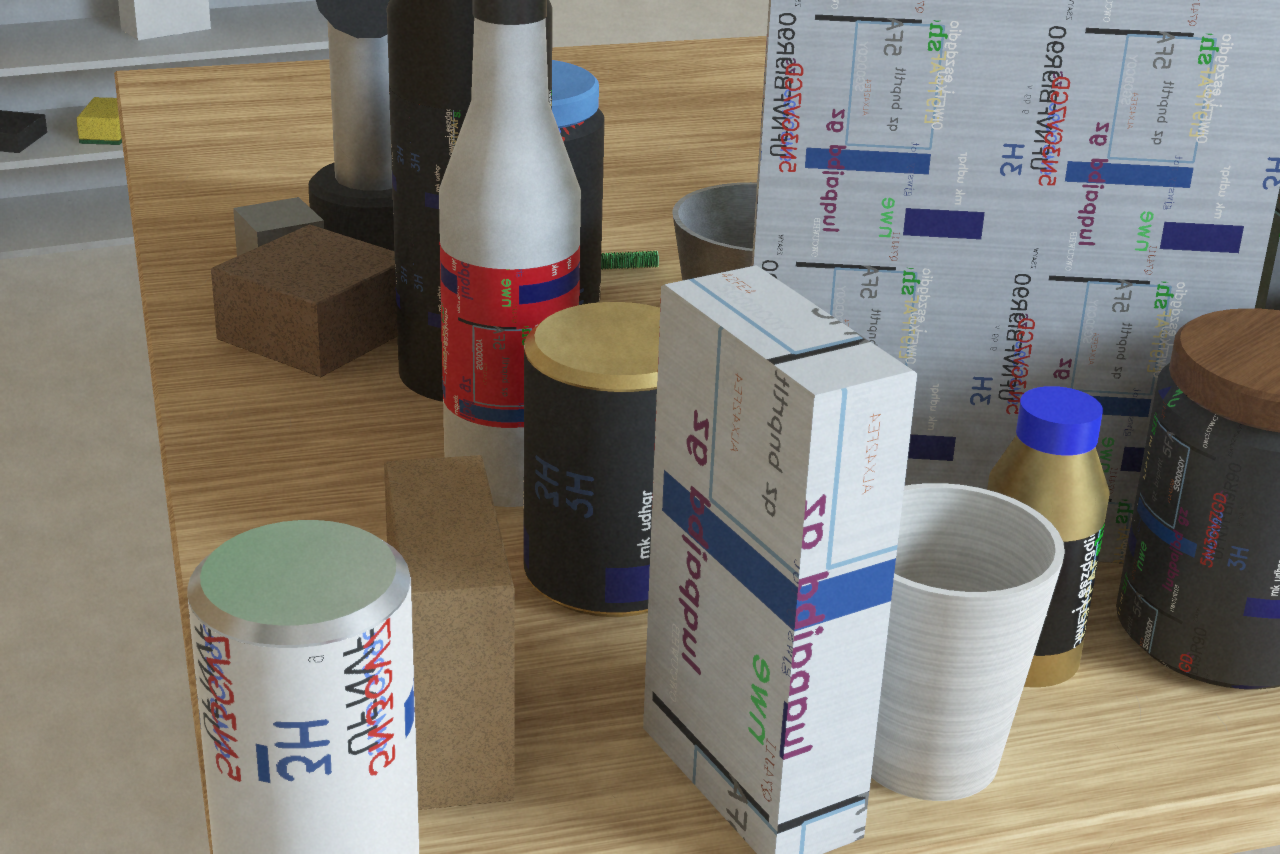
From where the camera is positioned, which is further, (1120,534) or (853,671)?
(1120,534)

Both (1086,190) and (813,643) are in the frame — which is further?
(1086,190)

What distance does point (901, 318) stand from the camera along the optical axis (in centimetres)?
76.2

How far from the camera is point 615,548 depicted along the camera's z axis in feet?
2.435

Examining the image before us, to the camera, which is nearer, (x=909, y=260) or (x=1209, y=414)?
(x=1209, y=414)

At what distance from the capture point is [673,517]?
2.100 ft

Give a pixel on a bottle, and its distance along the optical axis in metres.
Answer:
(503, 240), 0.775 metres

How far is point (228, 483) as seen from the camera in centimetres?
84.6

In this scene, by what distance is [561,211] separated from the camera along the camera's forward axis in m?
0.780

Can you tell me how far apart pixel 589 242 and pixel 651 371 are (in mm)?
279

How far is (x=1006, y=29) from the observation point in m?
0.703

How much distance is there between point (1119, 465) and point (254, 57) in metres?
2.278

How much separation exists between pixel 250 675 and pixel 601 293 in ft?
1.720

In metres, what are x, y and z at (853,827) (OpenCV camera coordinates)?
(0.073, 0.137, 0.643)

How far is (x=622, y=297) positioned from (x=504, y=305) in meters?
0.252

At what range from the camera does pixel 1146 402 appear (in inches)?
30.42

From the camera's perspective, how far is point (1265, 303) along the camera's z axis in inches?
37.59

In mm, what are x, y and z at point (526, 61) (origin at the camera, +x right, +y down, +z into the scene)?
(-46, -147, 756)
